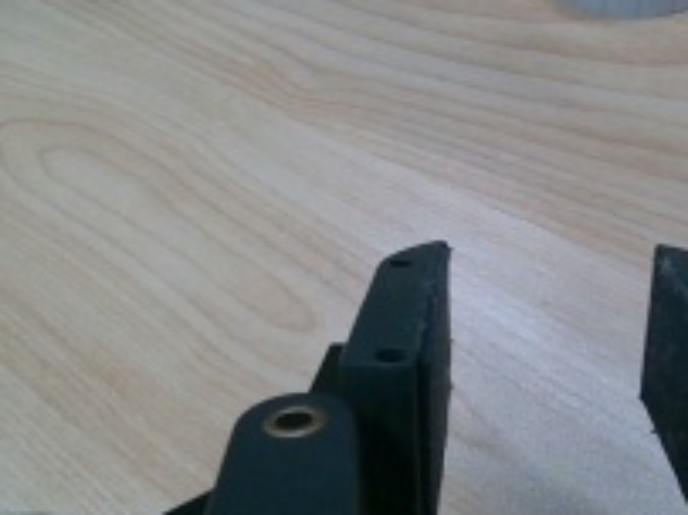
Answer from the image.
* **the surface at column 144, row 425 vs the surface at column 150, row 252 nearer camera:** the surface at column 144, row 425
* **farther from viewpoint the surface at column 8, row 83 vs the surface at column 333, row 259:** the surface at column 8, row 83
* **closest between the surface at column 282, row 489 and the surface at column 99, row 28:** the surface at column 282, row 489
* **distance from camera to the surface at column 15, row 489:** 151 millimeters
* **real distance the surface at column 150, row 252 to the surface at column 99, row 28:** 106 millimeters
